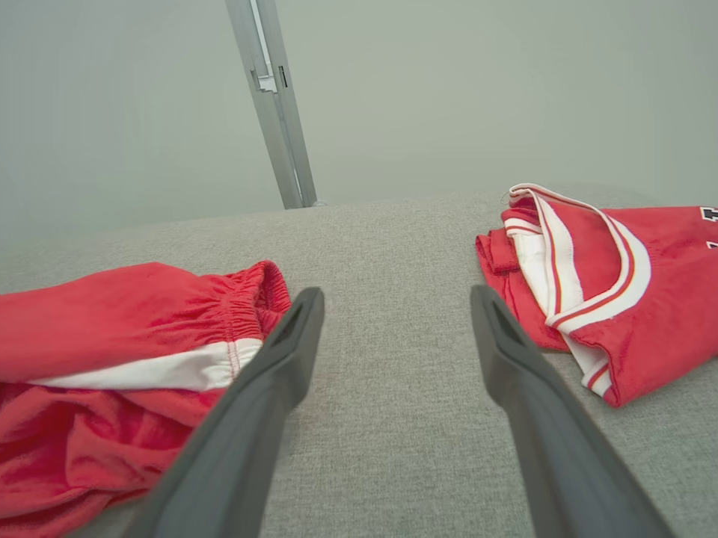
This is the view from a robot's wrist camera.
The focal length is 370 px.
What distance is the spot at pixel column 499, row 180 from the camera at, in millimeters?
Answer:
712 millimeters
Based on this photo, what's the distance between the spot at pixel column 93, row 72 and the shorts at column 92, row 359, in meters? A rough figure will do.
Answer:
0.65 meters
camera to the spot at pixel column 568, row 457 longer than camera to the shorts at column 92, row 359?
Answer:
no
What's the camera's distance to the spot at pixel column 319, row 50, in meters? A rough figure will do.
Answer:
0.61 meters
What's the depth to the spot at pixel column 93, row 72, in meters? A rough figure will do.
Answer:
0.61 meters
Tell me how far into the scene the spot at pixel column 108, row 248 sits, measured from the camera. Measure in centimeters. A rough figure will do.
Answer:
42 centimeters
